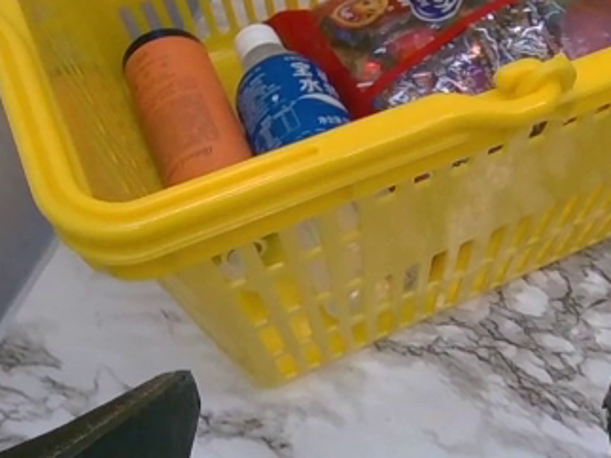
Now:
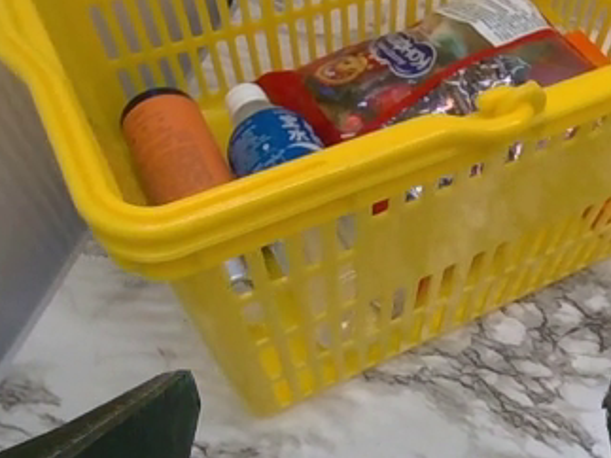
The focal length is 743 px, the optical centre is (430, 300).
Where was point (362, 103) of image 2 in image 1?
[380, 49]
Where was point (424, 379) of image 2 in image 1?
[438, 350]
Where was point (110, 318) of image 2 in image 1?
hidden
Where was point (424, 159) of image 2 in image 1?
[435, 145]
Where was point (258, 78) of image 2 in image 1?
[270, 18]
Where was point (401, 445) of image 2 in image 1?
[412, 421]
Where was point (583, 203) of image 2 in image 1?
out of view
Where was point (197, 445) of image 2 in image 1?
[200, 414]
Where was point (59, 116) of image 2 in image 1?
[19, 91]
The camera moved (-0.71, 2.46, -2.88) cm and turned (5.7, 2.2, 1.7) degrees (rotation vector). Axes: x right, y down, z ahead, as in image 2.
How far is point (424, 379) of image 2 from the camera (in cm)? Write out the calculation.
Same point in image 1: (438, 350)
Lens distortion: small
Corrected for the turn = (438, 350) rotated by (-5.7, -2.2, -1.7) degrees = (412, 425)
Disparity in y = 425 - 379 = 46 px
Pixels from centre = 425 - 300 = 125 px
Depth = (focal length × move down - pixels from centre × move ahead) / disparity = (743 × 2.46 - 125 × (-2.88)) / 46 = (1827.78 - (-360)) / 46 = 2187.78 / 46 = 47.6 cm
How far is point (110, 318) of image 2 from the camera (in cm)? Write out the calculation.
Same point in image 1: hidden, so can't triangulate
Depth by eye ≈ 47.4 cm
